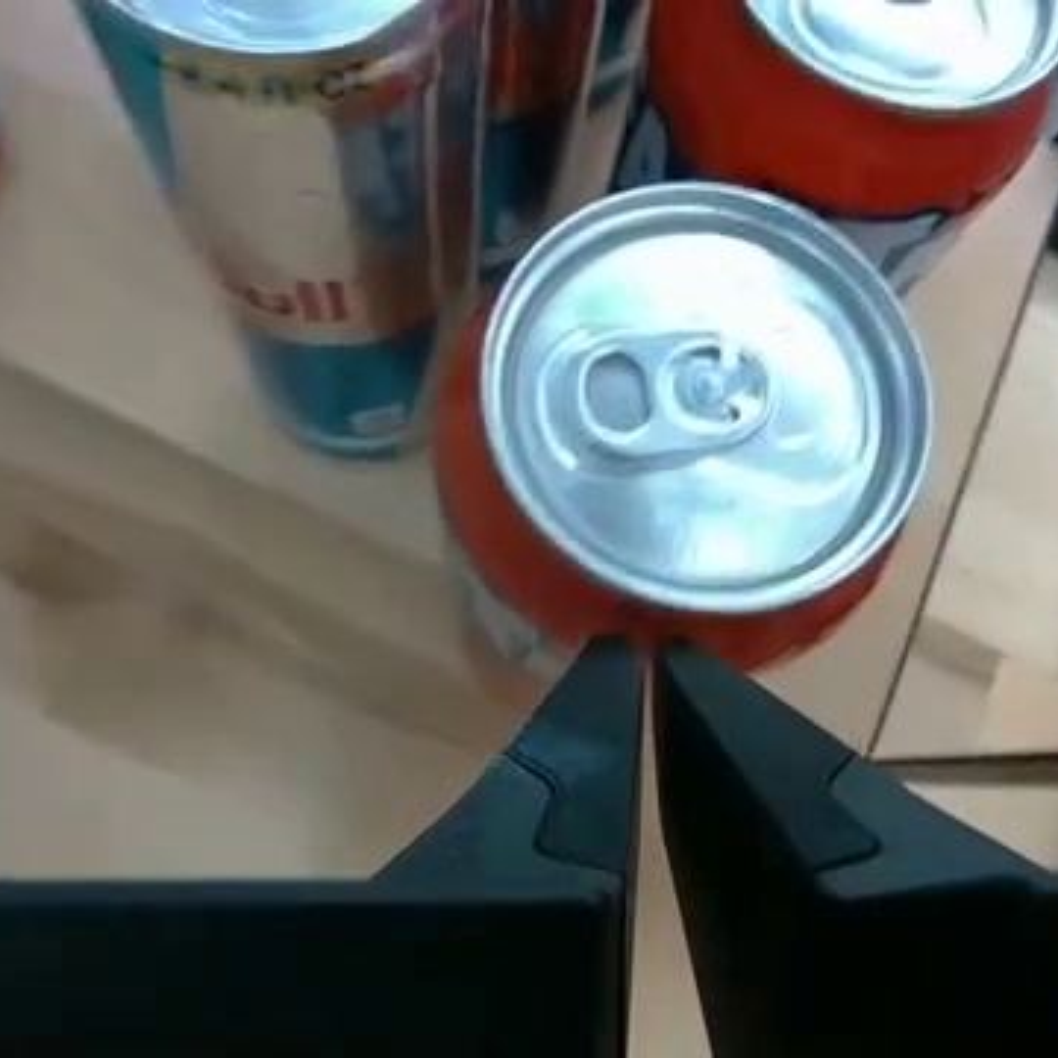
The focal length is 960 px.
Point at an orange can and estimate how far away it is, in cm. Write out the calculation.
Position in the image: (686, 427)
Edge pixels: (438, 434), (928, 419)
Apparent size = sqrt((928 - 438)^2 + (434 - 419)^2) = 490 px
Actual size ≈ 6.1 cm
Distance = focal length * actual size / apparent size = 960 * 6.1 / 490 = 12.0 cm
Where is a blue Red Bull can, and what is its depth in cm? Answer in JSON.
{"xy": [301, 104], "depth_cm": 11.0}
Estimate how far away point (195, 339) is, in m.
0.23
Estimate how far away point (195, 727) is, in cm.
25.3
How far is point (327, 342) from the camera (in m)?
0.17
